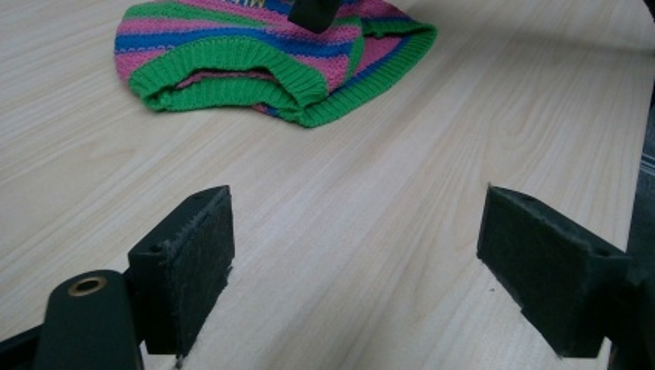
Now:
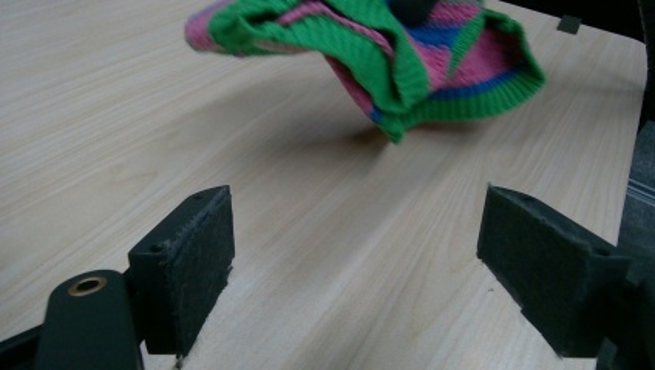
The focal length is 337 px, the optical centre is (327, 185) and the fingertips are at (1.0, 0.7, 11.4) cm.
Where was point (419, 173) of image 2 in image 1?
[420, 144]
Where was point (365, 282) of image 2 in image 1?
[364, 264]
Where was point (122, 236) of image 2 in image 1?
[98, 220]
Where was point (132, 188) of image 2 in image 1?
[107, 167]
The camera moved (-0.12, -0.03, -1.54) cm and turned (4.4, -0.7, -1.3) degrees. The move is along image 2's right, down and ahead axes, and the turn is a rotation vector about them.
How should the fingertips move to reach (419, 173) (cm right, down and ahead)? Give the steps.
Match in image 1: (420, 144)
Lens distortion: small
Corrected for the turn = (420, 144) rotated by (-4.4, 0.7, 1.3) degrees = (424, 172)
Shift in x = 424 − 419 = 5 px, too small to triangulate
Depth by eye ≈ 21.3 cm
Right of the camera = (x − centre x) × depth ÷ focal length = (419 − 327) × 21.3 ÷ 337 = 5.8 cm
Down from the camera = (y − centre y) × depth ÷ focal length = (173 − 185) × 21.3 ÷ 337 = -0.8 cm
From the fingertips = (right, down, depth) − fingertips = (5.8, -0.8, 21.3) − (1.0, 0.7, 11.4) = (4.8, -1.5, 9.9) cm
Would the fingertips close on that exact spot? no
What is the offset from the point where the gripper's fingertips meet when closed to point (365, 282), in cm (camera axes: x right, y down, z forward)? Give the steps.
Match in image 1: (364, 264)
Lens distortion: small, but there's too little parallax to triangulate reliably
Depth by eye ≈ 16.3 cm
Right of the camera = (x − centre x) × depth ÷ focal length = (365 − 327) × 16.3 ÷ 337 = 1.8 cm
Down from the camera = (y − centre y) × depth ÷ focal length = (282 − 185) × 16.3 ÷ 337 = 4.7 cm
From the fingertips = (right, down, depth) − fingertips = (1.8, 4.7, 16.3) − (1.0, 0.7, 11.4) = (0.8, 4.0, 4.9) cm
Would the fingertips close on that exact spot? no
